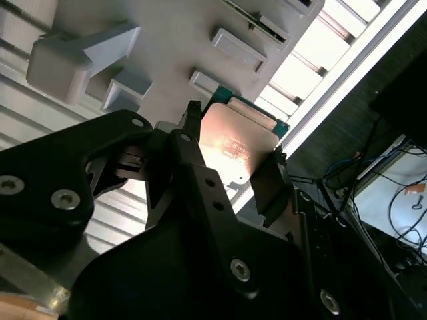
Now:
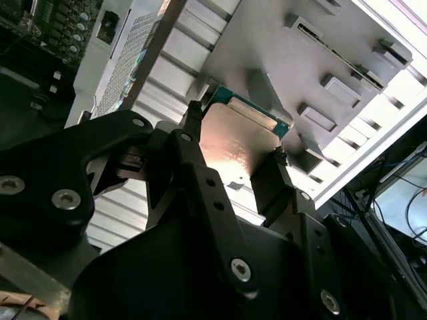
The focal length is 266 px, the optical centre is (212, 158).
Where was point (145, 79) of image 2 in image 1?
out of view
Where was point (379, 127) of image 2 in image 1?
[301, 100]
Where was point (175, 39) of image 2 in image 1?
out of view
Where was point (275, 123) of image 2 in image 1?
moved
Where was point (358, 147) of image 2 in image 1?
hidden
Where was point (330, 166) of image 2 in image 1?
hidden
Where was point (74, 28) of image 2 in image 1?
out of view
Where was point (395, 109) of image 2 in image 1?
[316, 76]
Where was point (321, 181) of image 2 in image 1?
hidden
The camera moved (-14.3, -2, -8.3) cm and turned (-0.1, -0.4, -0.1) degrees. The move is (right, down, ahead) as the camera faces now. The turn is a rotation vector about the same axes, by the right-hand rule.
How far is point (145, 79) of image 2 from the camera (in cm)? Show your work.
Same point in image 1: out of view, so can't triangulate
Depth ≈ 34.0 cm
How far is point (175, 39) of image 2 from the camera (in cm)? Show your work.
Same point in image 1: out of view, so can't triangulate
Depth ≈ 33.0 cm
